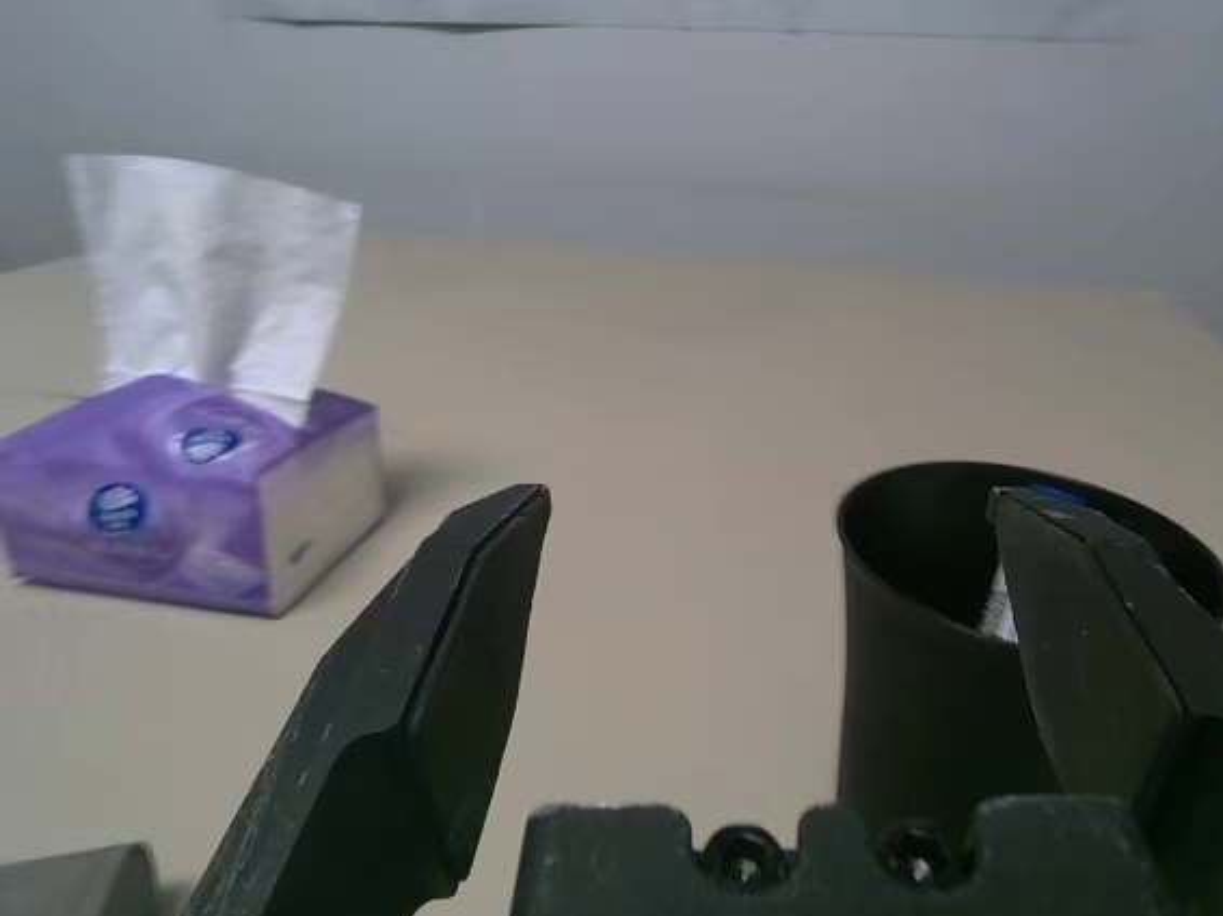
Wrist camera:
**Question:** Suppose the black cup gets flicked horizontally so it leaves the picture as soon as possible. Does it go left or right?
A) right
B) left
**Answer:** A

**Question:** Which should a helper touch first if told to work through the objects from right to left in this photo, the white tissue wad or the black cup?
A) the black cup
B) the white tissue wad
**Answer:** A

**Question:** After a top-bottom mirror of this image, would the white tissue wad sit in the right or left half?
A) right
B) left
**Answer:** B

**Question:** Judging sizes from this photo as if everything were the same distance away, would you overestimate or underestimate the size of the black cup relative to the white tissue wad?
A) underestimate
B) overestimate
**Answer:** B

